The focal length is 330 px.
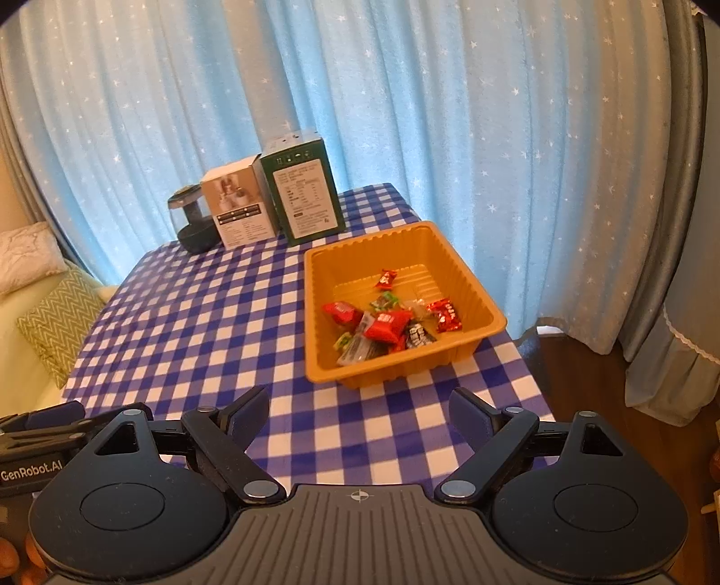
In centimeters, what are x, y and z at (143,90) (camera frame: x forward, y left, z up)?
(75.1, 69.8, 72.0)

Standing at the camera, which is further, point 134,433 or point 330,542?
point 134,433

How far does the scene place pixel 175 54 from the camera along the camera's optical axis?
2.182ft

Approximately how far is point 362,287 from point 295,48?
0.720m

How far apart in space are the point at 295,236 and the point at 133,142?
0.821m

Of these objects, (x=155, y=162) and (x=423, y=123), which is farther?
(x=155, y=162)

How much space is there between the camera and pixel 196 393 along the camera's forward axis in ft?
1.423

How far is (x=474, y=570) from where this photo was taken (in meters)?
0.037

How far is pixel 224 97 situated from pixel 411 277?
0.831 metres

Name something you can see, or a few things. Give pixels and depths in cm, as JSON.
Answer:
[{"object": "sweets", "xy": [383, 321], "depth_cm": 39.7}, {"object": "orange tray", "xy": [315, 360], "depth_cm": 35.1}]

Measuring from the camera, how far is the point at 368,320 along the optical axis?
0.425m

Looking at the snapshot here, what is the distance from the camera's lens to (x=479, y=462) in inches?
2.57

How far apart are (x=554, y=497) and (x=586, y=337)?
144.4 centimetres

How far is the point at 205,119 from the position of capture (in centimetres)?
82.7

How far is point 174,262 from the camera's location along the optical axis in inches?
31.08

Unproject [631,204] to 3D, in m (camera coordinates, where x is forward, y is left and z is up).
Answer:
(0.767, -0.864, 0.339)

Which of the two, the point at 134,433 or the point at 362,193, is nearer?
the point at 134,433

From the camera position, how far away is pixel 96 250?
4.113 feet
